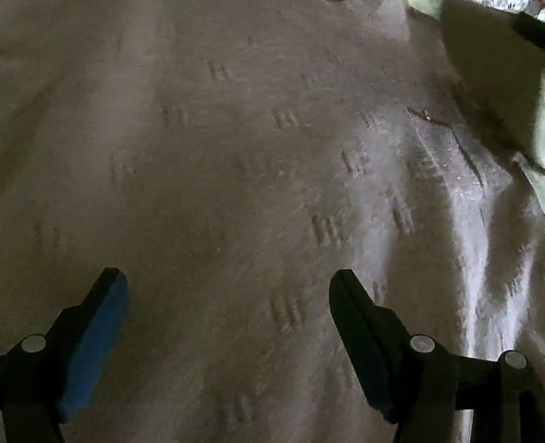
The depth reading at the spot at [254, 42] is 221 millimeters.
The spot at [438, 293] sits 203 millimeters from the camera.
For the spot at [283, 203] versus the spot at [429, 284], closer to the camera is the spot at [283, 203].
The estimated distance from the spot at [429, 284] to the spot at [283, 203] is 113 millimeters.
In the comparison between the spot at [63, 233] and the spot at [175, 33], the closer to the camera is the spot at [63, 233].
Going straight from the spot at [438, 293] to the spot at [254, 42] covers 209 millimeters.
